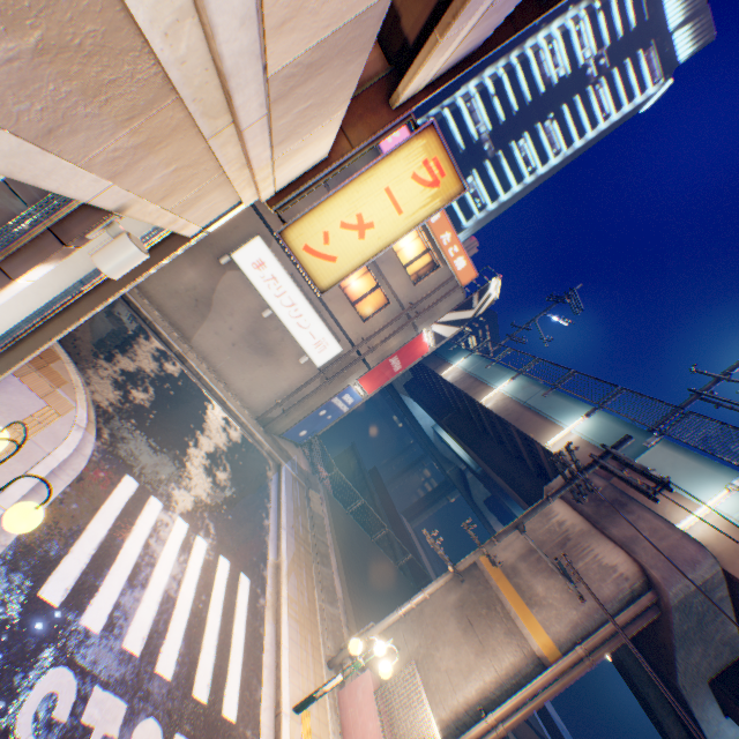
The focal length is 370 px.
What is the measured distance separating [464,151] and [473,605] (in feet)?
154

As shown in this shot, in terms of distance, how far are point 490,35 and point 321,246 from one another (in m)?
4.22

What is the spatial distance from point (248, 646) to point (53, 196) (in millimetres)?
8815

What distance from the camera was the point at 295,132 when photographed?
385cm

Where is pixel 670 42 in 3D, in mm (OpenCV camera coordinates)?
(37192, -40476, 45688)

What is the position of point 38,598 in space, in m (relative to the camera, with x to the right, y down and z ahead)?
(-4.54, 3.15, 5.07)

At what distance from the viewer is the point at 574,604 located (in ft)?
29.8

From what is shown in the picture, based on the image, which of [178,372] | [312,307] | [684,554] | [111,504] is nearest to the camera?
[111,504]

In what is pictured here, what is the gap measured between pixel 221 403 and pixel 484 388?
13232mm

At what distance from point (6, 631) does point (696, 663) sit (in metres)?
14.4

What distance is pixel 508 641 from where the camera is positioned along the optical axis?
30.5ft

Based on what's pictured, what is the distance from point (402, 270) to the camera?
57.0 feet

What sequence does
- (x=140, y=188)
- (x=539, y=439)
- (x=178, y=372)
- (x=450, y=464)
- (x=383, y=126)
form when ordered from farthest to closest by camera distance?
(x=450, y=464), (x=539, y=439), (x=178, y=372), (x=383, y=126), (x=140, y=188)

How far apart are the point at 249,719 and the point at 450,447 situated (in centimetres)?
2765

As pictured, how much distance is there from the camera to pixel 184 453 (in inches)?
416

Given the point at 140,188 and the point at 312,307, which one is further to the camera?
the point at 312,307

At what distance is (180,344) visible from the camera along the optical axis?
15.0 metres

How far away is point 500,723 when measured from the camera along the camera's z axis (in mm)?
8898

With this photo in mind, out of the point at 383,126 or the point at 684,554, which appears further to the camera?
the point at 684,554

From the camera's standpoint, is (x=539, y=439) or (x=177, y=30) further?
(x=539, y=439)

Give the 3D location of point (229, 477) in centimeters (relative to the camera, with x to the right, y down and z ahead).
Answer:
(-454, 349, 1195)

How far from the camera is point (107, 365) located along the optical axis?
32.9ft

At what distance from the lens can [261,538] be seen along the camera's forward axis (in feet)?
36.9
